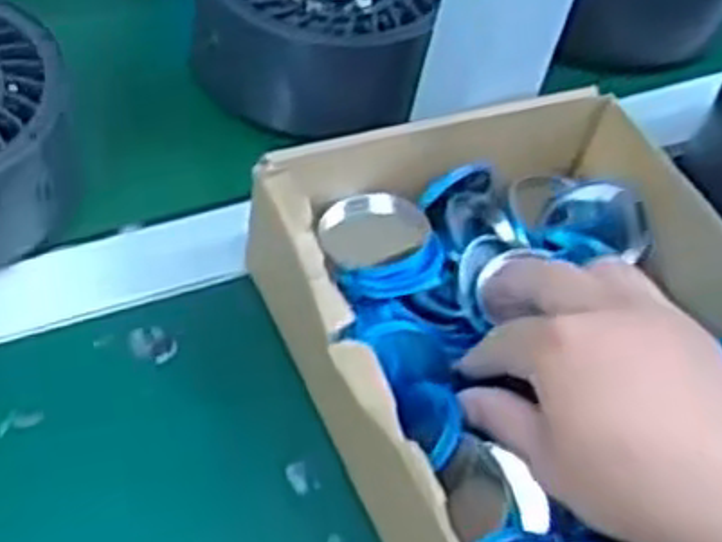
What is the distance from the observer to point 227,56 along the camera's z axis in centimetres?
57.1

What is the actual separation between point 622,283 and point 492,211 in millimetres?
119

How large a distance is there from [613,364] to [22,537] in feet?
0.744

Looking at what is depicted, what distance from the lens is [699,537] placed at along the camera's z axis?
0.380m

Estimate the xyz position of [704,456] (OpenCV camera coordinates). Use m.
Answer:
(0.104, 0.058, 0.388)

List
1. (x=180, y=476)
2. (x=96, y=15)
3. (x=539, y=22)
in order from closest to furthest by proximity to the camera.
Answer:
(x=180, y=476)
(x=539, y=22)
(x=96, y=15)

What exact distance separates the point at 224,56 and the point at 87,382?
0.199 metres

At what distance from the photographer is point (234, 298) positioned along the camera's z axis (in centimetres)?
51.0

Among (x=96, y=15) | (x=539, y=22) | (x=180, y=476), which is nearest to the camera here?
(x=180, y=476)

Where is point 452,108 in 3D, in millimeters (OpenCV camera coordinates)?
(39, -76, 531)

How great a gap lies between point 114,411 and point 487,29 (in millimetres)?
232

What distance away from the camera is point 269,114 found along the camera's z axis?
614 mm

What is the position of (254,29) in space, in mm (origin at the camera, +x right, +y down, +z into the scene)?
(-54, -123, 552)

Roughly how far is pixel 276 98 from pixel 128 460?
23.4cm

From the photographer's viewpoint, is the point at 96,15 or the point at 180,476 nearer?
the point at 180,476

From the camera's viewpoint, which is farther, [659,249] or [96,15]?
[96,15]

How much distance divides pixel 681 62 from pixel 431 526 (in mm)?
390

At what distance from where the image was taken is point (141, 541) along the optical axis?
0.427 meters

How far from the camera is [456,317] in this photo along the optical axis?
1.648 ft

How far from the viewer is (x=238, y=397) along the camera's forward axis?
0.479 meters

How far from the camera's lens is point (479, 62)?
1.669 ft

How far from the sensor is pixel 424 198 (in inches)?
20.32
